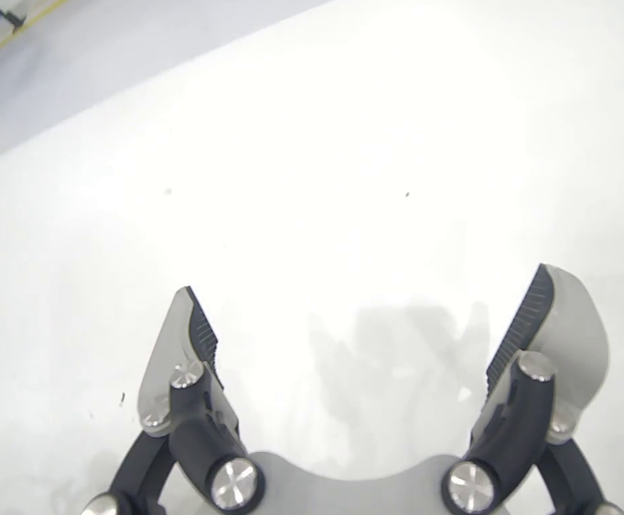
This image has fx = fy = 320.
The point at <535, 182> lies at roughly two hundred fourteen millimetres from the camera.
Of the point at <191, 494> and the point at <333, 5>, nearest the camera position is the point at <191, 494>.
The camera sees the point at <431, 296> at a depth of two hundred twenty millimetres.
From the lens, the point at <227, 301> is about two hundred eighty-nine millimetres away.
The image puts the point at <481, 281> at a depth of two hundred ten millimetres.
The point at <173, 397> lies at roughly seventy-nine millimetres from the camera.
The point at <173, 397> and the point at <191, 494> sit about two hundred thirty-four millimetres from each other.
